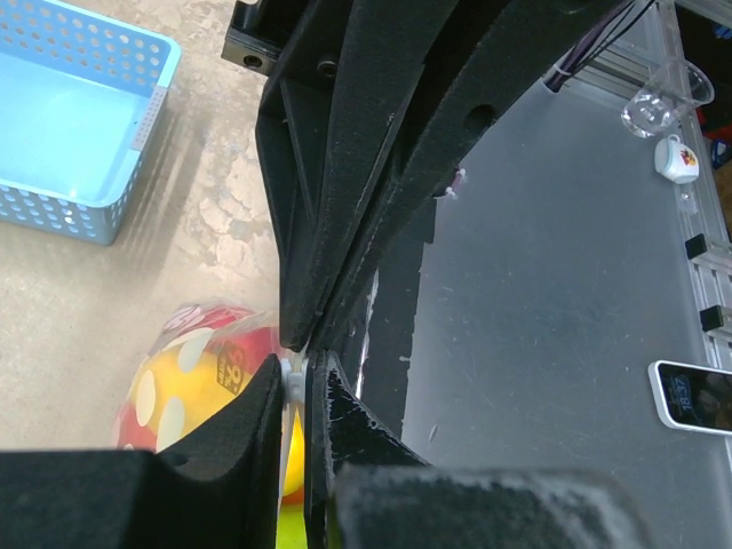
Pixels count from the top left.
In this image, the depth of point [572, 307] is roughly six hundred five millimetres.
The camera sees point [349, 307] at a depth of one hundred thirty-eight millimetres.
Comparing point [492, 345] with point [50, 285], the nearer to the camera is point [50, 285].
